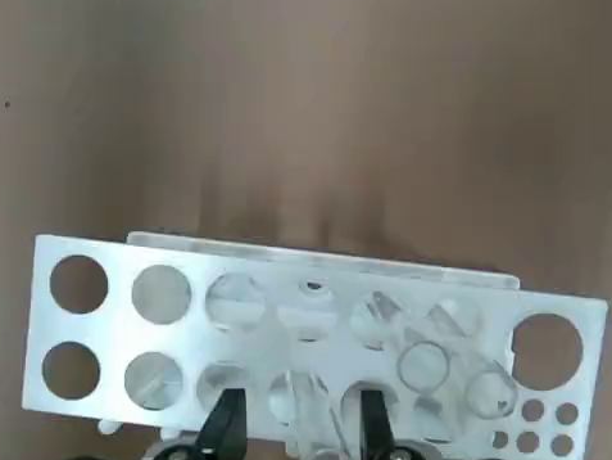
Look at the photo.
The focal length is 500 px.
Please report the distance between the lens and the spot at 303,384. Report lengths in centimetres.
I'd say 19 centimetres.
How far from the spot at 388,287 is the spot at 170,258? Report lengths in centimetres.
About 8 centimetres apart.
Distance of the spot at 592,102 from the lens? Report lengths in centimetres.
28 centimetres or so.
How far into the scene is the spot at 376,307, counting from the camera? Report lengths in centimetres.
19 centimetres from the camera.
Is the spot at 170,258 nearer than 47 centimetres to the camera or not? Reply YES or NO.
YES
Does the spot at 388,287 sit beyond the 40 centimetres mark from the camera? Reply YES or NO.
NO
